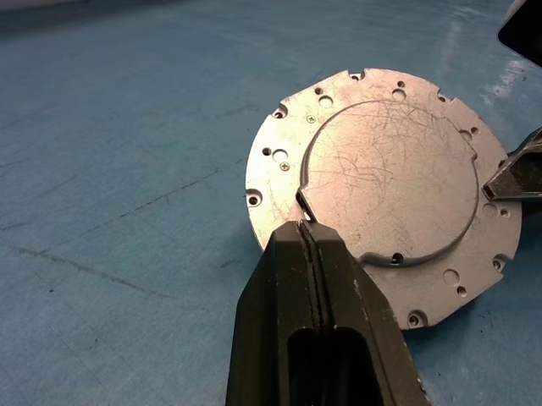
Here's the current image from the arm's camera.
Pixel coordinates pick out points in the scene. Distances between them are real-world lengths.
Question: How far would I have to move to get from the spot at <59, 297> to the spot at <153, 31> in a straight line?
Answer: The spot at <59, 297> and the spot at <153, 31> are 12.9 in apart.

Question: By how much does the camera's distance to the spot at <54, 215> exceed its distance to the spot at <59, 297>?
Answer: Compared with the spot at <59, 297>, the spot at <54, 215> is farther from the lens by 1.2 in.

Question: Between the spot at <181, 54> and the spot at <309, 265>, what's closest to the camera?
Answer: Of the spot at <181, 54> and the spot at <309, 265>, the camera is closer to the spot at <309, 265>.

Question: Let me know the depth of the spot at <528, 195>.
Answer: The spot at <528, 195> is at a depth of 4.8 in.

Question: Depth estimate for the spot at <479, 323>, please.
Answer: In this image, the depth of the spot at <479, 323> is roughly 4.9 in.

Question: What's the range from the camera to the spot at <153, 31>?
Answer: Along the camera's viewing axis, the spot at <153, 31> is 14.3 in out.

